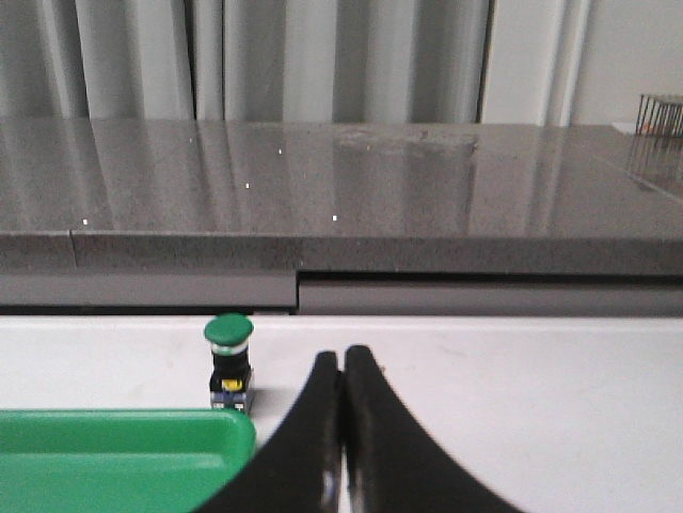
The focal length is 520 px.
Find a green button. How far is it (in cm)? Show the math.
Location: (228, 330)
Endpoints: (204, 330), (252, 330)
Apparent size = 252 - 204 = 48 px
Physical size ~ 3.7 cm
Distance = focal length * physical size / apparent size = 520 * 3.7 / 48 = 40.1 cm
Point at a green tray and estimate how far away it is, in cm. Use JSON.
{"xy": [77, 460], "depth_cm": 39.2}
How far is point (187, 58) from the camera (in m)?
1.065
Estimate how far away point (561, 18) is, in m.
1.015
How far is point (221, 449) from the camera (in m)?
0.397
